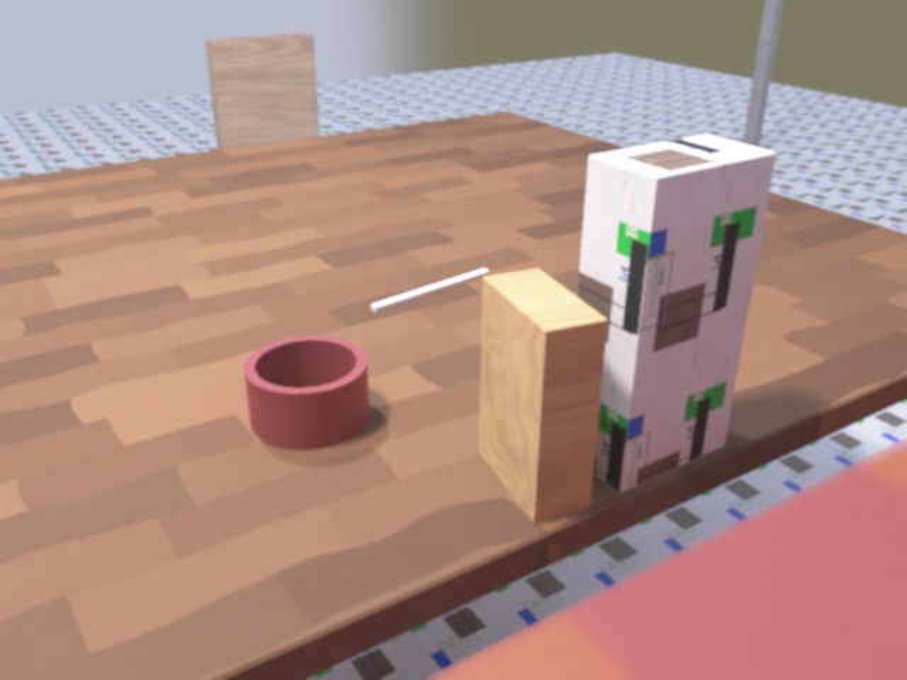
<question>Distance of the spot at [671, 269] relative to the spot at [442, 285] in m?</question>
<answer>0.394 m</answer>
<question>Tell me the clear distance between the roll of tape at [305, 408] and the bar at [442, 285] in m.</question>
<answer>0.152 m</answer>
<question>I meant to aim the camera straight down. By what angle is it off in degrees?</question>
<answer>63 degrees</answer>
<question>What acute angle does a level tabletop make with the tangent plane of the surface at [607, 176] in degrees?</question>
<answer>90 degrees</answer>
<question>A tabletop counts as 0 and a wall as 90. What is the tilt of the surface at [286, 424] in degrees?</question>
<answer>90 degrees</answer>
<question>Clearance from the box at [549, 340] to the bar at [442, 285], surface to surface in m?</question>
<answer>0.260 m</answer>
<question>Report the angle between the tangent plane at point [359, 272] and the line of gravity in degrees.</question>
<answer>90 degrees</answer>
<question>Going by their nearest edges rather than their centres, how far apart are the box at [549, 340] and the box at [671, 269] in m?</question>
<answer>0.017 m</answer>
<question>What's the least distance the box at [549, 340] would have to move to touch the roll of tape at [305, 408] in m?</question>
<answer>0.092 m</answer>
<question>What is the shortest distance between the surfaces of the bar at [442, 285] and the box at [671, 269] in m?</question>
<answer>0.289 m</answer>
